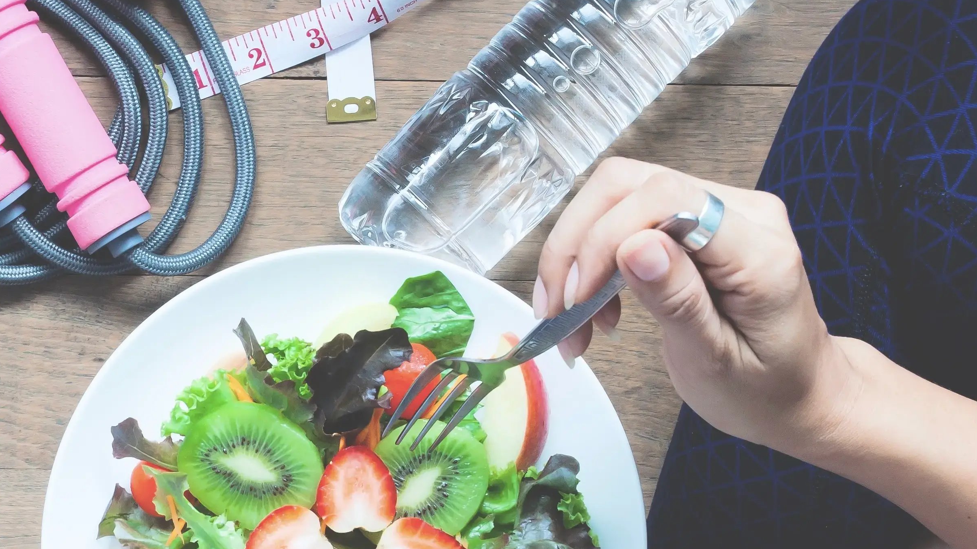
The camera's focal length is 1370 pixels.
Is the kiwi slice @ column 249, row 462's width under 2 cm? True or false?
false
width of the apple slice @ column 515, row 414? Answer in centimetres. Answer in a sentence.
The real-world width of the apple slice @ column 515, row 414 is close to 3 cm.
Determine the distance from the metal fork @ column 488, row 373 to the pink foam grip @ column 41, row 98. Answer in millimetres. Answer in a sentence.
A string stretched from the metal fork @ column 488, row 373 to the pink foam grip @ column 41, row 98 would measure 242 mm.
